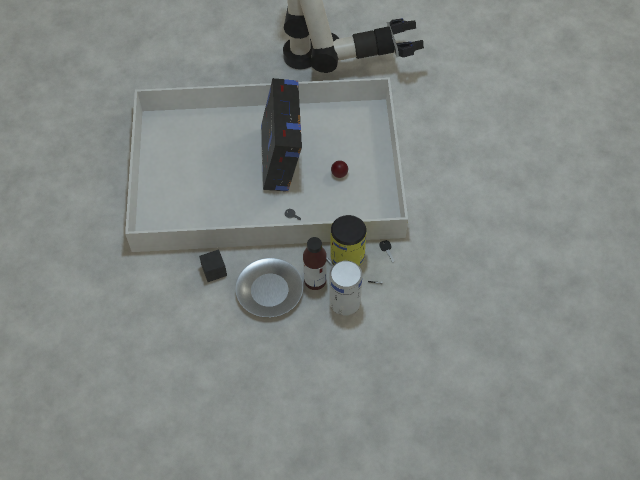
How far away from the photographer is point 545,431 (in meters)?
1.746

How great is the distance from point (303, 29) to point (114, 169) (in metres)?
0.552

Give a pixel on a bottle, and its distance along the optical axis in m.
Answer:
(315, 264), 1.823 m

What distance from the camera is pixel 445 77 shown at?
87.58 inches

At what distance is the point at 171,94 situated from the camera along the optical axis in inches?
83.67

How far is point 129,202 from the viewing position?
194.4cm

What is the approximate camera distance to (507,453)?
5.654 ft

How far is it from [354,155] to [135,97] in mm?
528

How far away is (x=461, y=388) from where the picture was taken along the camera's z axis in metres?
1.794

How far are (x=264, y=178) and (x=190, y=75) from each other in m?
0.397

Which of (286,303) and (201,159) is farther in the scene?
(201,159)

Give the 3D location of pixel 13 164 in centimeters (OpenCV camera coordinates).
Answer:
(-71.2, -17.5, 209.3)

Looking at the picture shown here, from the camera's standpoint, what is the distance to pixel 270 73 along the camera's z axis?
2.235m

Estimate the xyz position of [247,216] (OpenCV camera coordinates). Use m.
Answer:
(-0.162, -0.052, 2.009)

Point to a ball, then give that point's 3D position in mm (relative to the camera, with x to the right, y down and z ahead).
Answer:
(339, 169), at (44, -159, 2032)

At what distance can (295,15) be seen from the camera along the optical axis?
2108mm

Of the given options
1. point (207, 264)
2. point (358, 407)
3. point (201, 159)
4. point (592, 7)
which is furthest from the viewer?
point (592, 7)

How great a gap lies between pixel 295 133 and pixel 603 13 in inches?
37.76

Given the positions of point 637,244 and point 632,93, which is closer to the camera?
point 637,244
